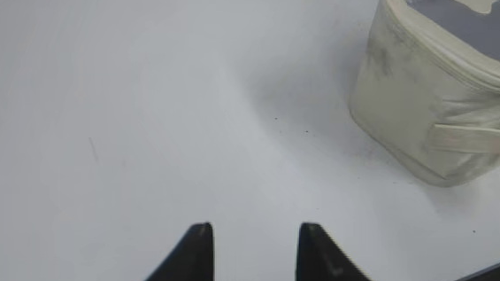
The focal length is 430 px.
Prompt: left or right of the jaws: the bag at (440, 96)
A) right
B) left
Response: A

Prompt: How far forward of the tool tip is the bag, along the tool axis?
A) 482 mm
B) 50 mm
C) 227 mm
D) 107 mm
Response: C

